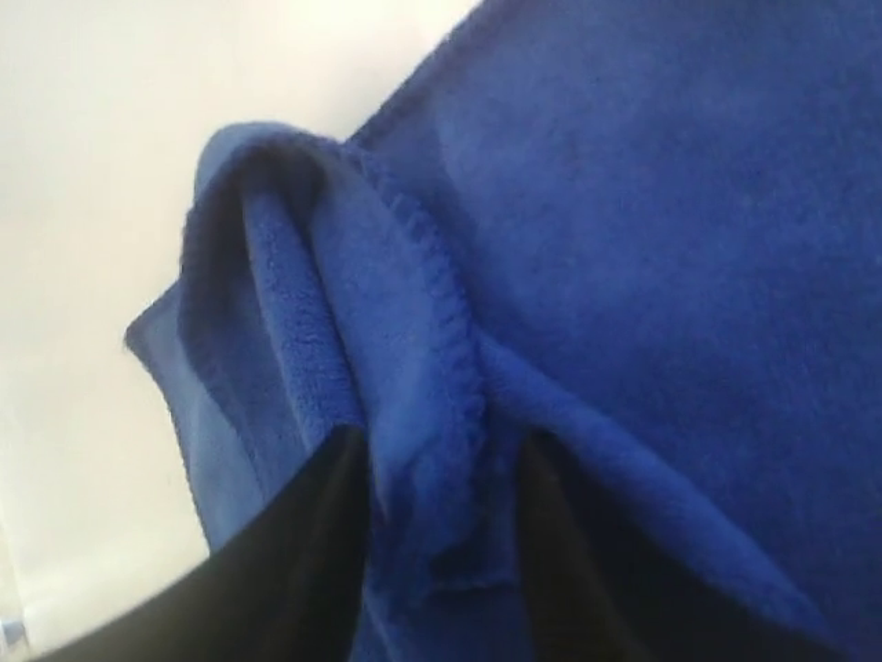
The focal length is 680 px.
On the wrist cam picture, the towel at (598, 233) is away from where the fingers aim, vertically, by four centimetres up.
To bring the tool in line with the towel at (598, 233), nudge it right.
